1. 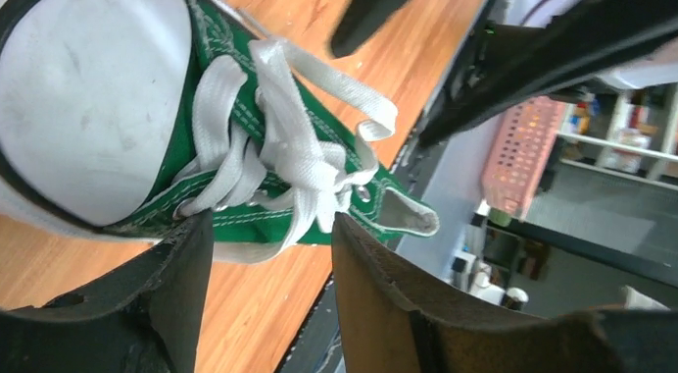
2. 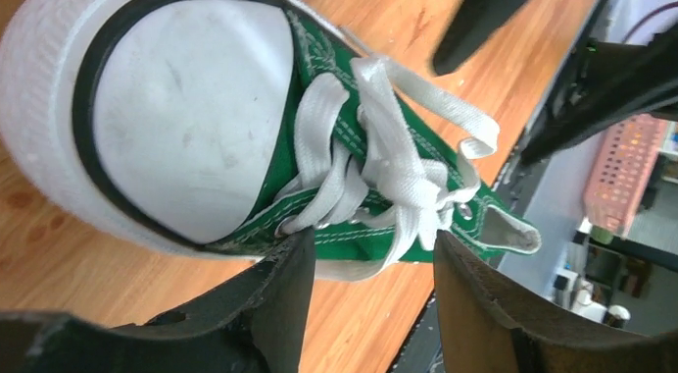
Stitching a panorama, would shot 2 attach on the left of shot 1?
yes
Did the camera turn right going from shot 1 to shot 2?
no
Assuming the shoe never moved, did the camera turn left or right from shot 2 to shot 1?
right
